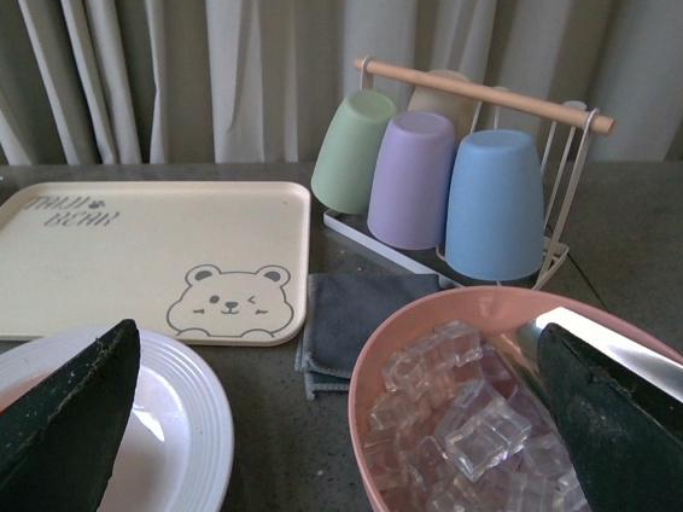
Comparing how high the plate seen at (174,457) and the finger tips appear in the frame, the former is lower.
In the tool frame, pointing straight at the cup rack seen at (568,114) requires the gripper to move down.
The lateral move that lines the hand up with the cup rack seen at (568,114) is 20.0 centimetres right.
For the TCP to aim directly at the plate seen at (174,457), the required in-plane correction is 8.9 centimetres left and 21.2 centimetres down.
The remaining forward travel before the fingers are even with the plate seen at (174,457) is 11.6 centimetres.
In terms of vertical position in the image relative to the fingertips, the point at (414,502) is further down.
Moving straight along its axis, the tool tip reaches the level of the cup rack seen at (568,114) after 29.0 centimetres.
